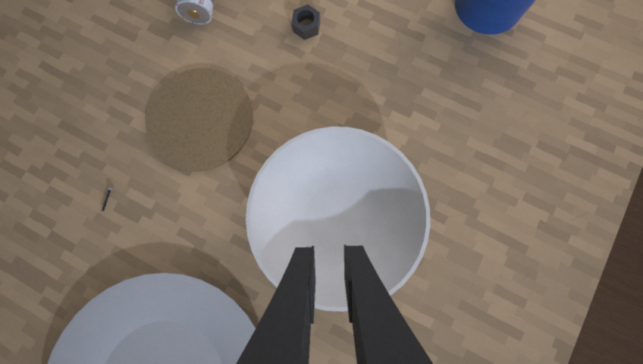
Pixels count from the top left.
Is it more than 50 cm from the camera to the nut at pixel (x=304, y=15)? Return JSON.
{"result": false}

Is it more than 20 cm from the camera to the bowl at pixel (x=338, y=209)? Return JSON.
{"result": true}

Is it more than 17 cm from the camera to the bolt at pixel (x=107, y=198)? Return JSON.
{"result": true}

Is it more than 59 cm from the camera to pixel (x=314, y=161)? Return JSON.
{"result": false}

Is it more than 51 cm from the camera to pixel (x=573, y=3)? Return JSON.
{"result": false}

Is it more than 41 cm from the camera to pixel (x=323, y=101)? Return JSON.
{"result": false}

